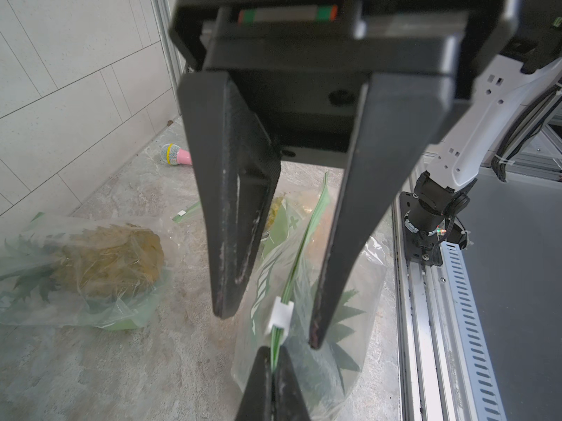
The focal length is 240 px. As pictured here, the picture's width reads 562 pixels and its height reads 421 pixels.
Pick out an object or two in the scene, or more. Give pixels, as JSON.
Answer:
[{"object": "white slider", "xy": [282, 313]}]

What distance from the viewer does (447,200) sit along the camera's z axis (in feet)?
1.437

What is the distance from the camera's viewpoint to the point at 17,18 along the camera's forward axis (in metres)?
0.389

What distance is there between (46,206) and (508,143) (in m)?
1.109

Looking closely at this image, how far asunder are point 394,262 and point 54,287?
24.60 inches

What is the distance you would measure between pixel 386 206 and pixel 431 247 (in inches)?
19.96

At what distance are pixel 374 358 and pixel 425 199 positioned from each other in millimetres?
293

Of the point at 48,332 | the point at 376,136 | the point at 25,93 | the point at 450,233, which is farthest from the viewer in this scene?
the point at 450,233

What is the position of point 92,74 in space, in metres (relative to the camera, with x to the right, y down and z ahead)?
(-0.415, -0.279, 0.519)

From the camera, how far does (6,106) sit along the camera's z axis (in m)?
0.393

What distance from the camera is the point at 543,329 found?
416 millimetres

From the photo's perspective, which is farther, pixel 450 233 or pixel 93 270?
pixel 450 233

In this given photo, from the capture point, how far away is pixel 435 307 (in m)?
0.427

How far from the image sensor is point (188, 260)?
1.479 ft

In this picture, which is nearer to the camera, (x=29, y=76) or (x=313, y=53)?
(x=313, y=53)

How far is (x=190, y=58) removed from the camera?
0.285ft

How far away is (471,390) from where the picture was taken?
1.148ft

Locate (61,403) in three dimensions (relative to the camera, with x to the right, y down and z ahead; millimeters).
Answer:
(-293, 242, 296)
